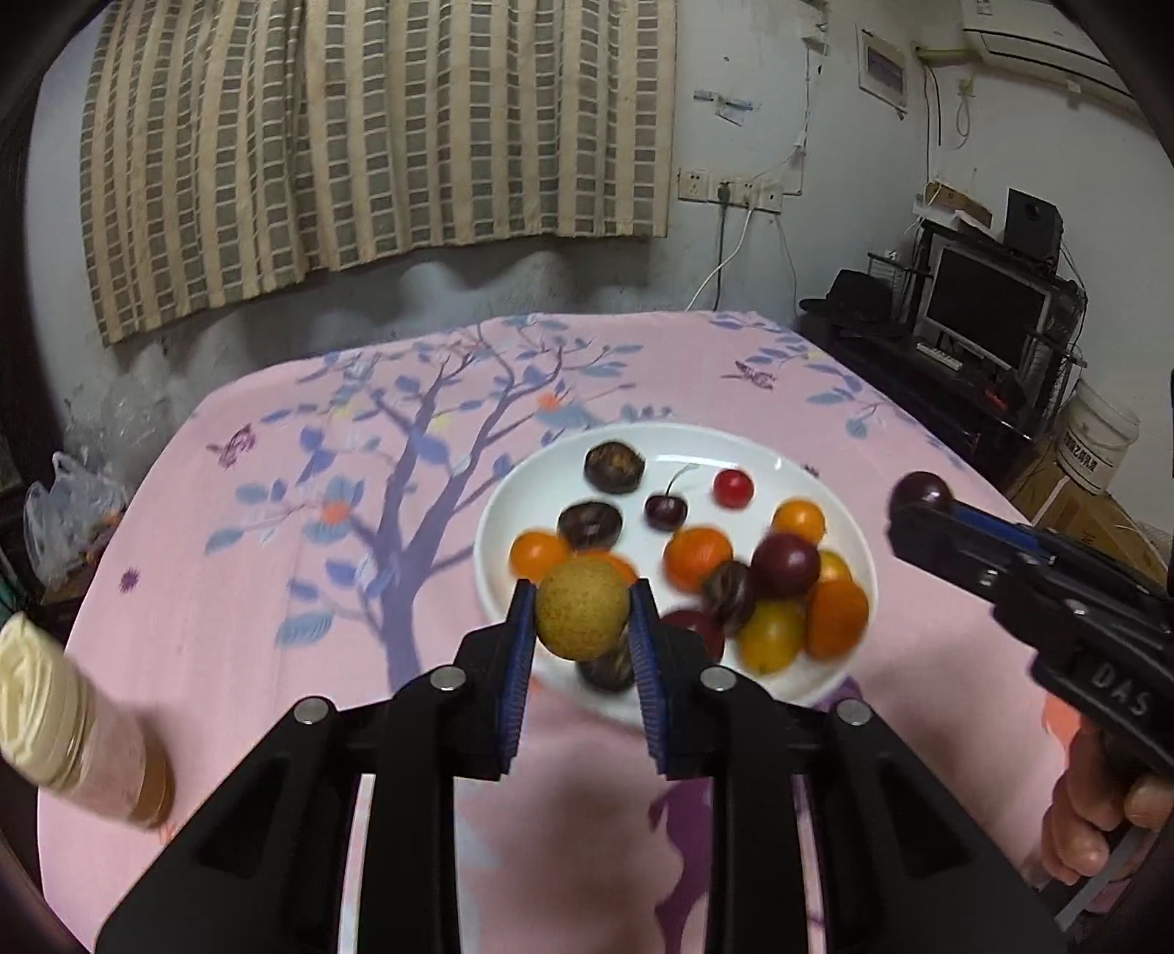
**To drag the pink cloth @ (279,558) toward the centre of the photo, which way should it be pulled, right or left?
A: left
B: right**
B

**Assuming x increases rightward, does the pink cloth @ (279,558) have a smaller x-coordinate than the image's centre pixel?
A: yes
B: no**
A

